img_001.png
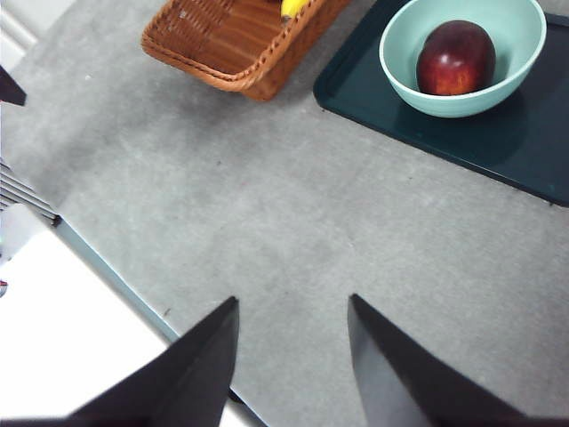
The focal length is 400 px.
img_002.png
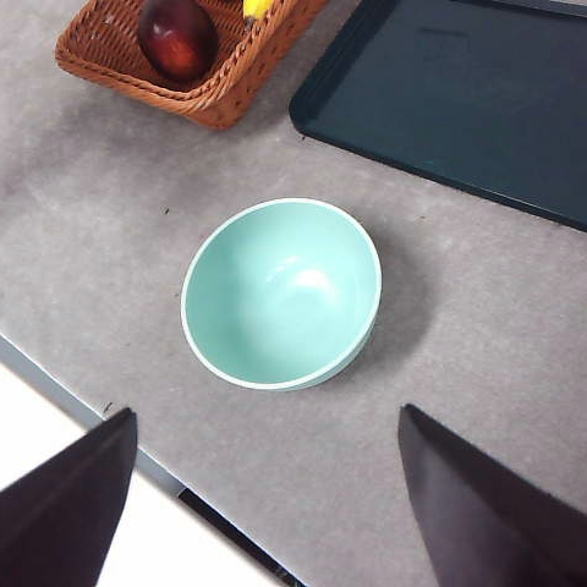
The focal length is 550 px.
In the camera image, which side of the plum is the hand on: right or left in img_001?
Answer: left
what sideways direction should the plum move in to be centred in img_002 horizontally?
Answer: right
